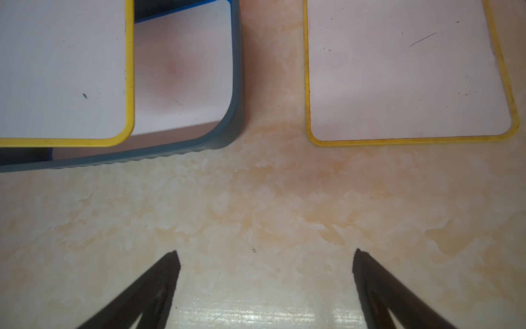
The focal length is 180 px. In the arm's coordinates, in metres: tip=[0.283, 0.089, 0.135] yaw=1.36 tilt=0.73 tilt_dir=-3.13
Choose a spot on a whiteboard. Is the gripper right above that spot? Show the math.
Whiteboard: pixel (404, 74)
Spot straight below the gripper: (283, 235)
Error right in the picture ~ 0.152 m
Error up in the picture ~ 0.179 m
Picture right, in the arm's axes = (cos(yaw), sin(yaw)) = (cos(1.36), sin(1.36)) = (0.209, 0.978)
Picture up, in the arm's axes = (-sin(yaw), cos(yaw)) = (-0.978, 0.209)
Move = error right * picture right + error up * picture up = 0.152 * (0.209, 0.978) + 0.179 * (-0.978, 0.209) = (-0.143, 0.186) m
New position = tip + move = (0.283, 0.089) + (-0.143, 0.186) = (0.140, 0.275) m
Length of the move = sqrt((-0.143)**2 + 0.186**2) = 0.235 m
Lined up (within 0.02 m)? 0.235 >= 0.02, so no
